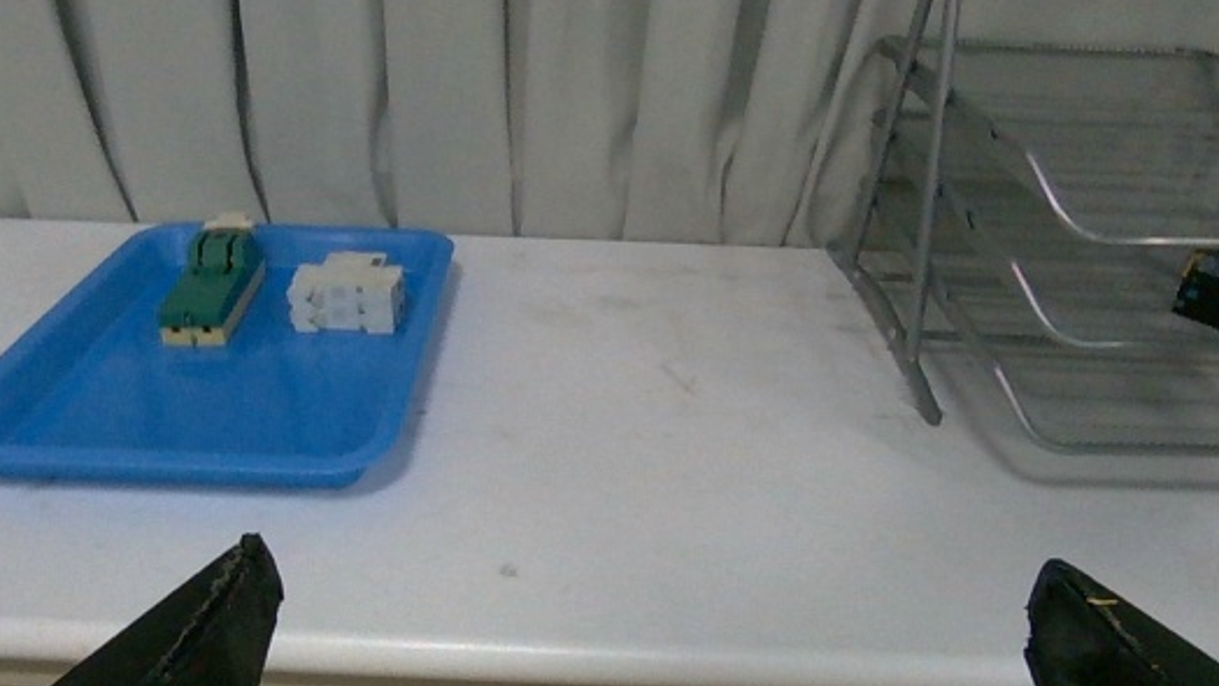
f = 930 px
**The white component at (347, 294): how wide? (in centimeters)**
8.0 centimetres

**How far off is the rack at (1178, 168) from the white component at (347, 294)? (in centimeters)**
61.1 centimetres

